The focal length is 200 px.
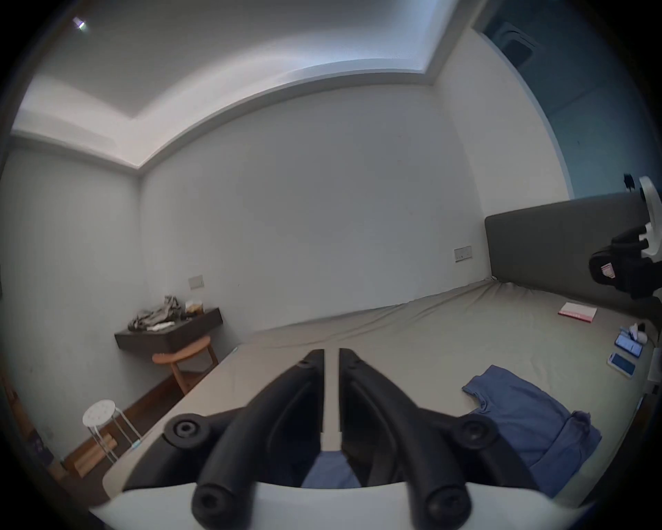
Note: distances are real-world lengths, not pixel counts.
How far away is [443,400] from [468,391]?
0.080 m

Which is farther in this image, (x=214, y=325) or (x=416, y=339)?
(x=214, y=325)

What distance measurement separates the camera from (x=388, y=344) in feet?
2.835

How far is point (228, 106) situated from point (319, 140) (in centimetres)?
89.2

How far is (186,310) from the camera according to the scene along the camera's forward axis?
4.049 ft

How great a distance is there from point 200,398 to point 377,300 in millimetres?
1235

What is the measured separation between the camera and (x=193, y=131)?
1220 mm

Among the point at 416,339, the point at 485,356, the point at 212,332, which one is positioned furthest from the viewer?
the point at 212,332

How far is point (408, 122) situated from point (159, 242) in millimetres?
2509

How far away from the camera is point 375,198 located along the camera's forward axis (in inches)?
51.71

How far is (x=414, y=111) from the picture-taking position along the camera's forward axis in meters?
1.223

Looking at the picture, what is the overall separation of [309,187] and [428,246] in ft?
3.157

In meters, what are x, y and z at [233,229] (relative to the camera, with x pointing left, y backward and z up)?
(0.762, -1.388, 0.278)

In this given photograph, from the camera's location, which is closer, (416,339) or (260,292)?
(416,339)

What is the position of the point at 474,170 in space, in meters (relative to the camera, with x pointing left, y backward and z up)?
(-1.178, -1.211, 0.784)

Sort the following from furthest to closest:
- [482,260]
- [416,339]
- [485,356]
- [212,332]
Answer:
[212,332] > [482,260] > [416,339] > [485,356]

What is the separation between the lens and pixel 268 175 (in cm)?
133.9

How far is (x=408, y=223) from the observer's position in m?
1.314

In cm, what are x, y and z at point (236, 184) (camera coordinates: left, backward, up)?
(75.7, -135.7, 64.7)

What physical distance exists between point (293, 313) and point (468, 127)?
6.713ft

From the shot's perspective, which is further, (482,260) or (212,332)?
(212,332)

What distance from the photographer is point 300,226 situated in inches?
53.50

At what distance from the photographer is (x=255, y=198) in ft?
4.458
